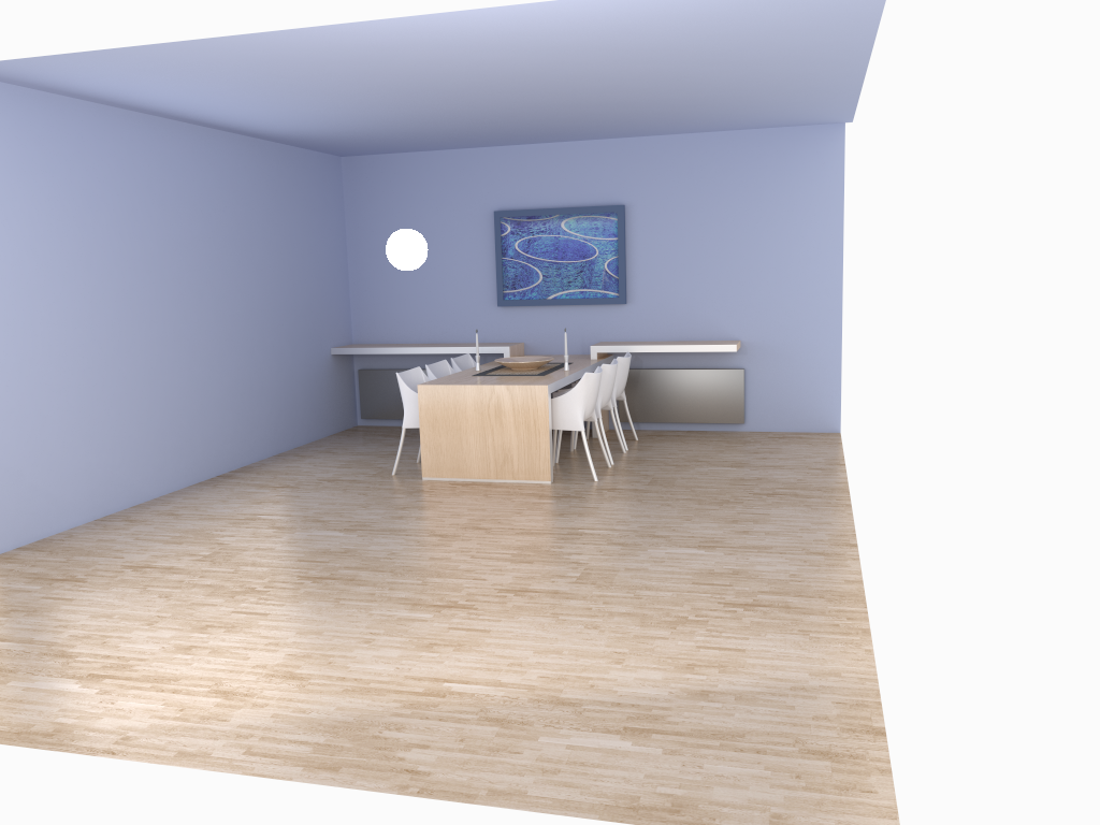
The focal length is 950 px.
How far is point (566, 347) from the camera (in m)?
7.688
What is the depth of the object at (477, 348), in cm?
791.2
